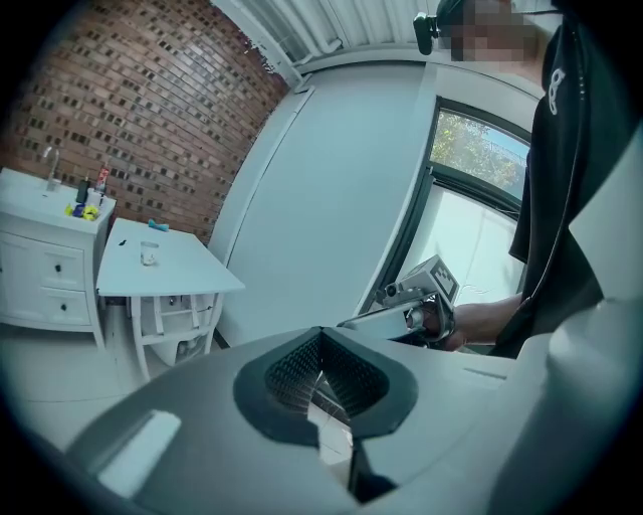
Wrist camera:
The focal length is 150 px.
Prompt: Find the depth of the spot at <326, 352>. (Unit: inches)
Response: 3.7in

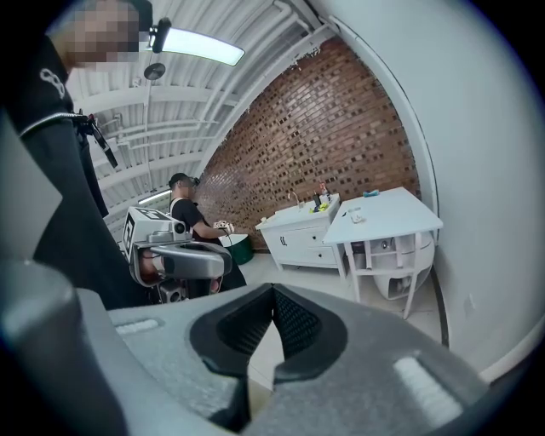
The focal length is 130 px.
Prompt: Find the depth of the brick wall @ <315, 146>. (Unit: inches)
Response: 51.1in

